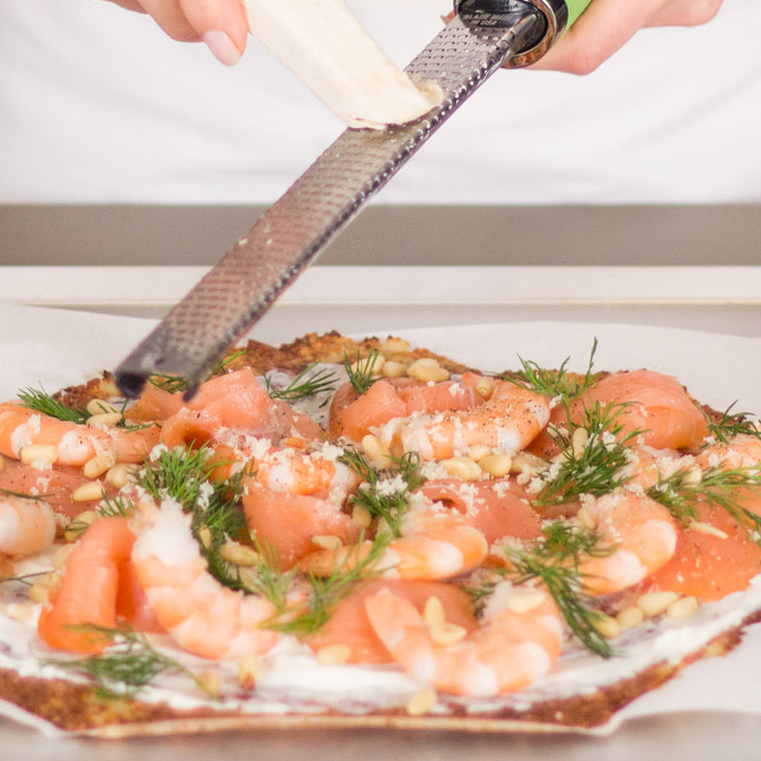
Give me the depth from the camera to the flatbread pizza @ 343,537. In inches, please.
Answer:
32.8 in
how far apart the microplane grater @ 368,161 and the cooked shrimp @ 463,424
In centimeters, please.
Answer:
9.8 cm
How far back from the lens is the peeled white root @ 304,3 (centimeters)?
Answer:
87.3 cm
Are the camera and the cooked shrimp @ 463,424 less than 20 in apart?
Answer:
no
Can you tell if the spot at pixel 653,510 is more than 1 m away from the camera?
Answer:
no
